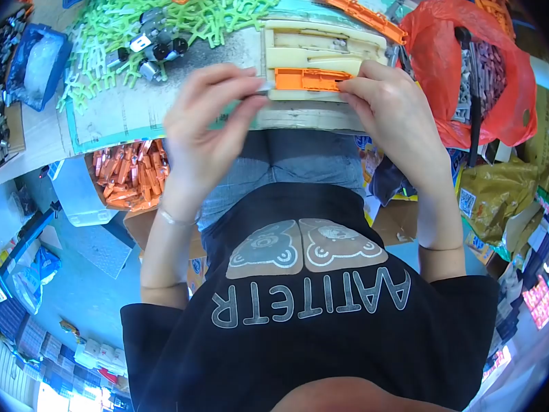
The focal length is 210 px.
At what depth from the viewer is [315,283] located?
0.19m

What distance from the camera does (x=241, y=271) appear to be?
0.653ft

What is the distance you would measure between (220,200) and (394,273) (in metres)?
0.29

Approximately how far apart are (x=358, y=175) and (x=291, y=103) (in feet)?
0.72

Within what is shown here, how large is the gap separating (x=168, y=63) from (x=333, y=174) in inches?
11.83

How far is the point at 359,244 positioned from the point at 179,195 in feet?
0.61

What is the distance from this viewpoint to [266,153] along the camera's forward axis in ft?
1.33

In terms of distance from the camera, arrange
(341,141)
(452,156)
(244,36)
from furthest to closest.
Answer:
(452,156)
(341,141)
(244,36)

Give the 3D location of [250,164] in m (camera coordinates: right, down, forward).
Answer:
(-0.040, -0.071, 0.353)

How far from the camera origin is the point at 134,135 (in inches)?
8.21

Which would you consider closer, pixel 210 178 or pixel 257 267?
pixel 210 178

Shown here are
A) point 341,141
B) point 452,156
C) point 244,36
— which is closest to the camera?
point 244,36

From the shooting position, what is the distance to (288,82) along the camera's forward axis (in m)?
0.19

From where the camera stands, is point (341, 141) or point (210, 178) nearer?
point (210, 178)

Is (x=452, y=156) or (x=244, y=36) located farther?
(x=452, y=156)

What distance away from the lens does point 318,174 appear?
35.8 cm

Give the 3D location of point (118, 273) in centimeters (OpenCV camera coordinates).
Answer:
(-98.7, 43.0, 101.8)

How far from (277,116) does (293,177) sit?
0.16 meters

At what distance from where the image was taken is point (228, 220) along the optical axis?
0.35 m

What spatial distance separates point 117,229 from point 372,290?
1.15m

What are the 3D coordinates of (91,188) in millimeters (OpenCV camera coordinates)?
(-745, -74, 616)

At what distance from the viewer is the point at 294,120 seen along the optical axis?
0.23 m

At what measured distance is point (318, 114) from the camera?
22.8 cm
